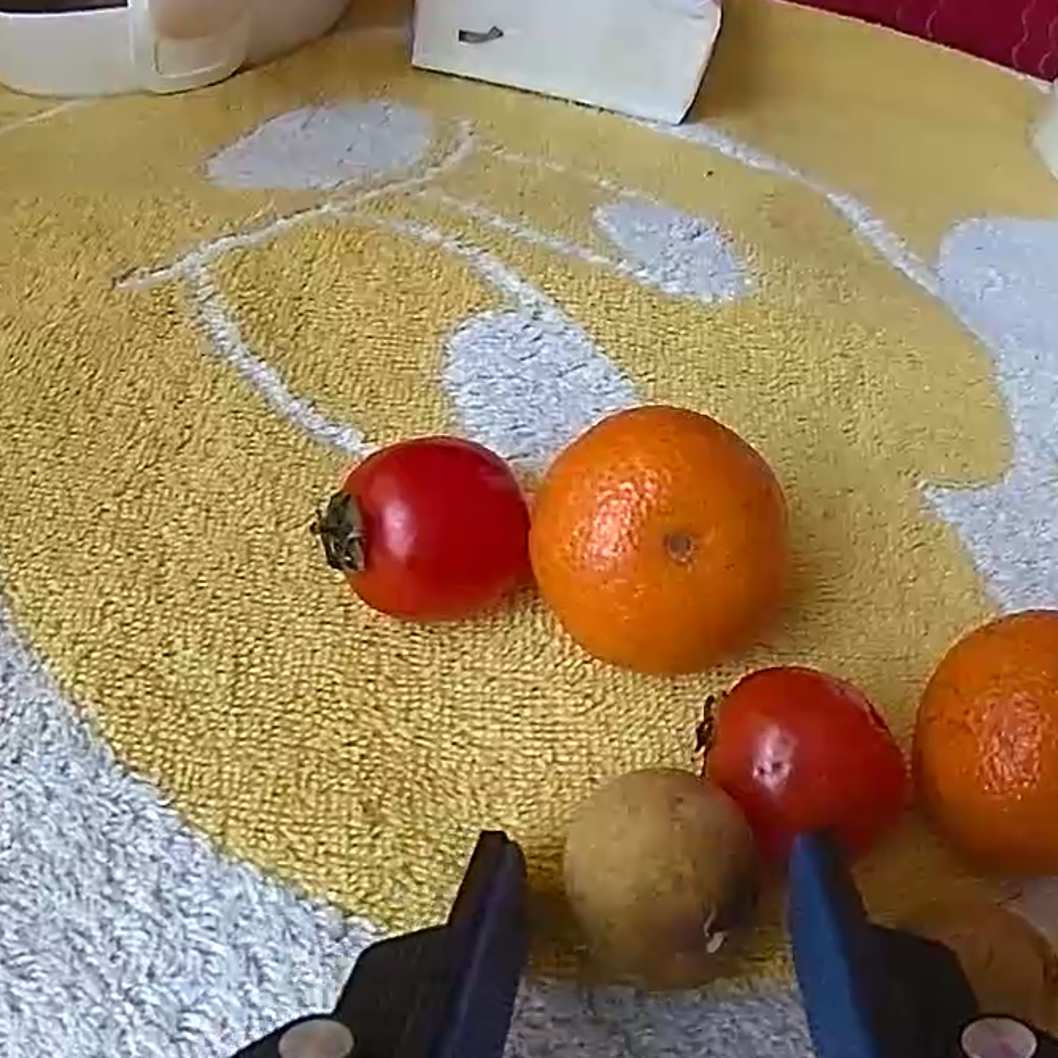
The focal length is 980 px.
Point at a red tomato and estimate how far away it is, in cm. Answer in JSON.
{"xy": [423, 531], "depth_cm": 13.8}
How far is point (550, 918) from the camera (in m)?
0.127
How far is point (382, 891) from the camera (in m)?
0.124
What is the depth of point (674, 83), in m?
0.271
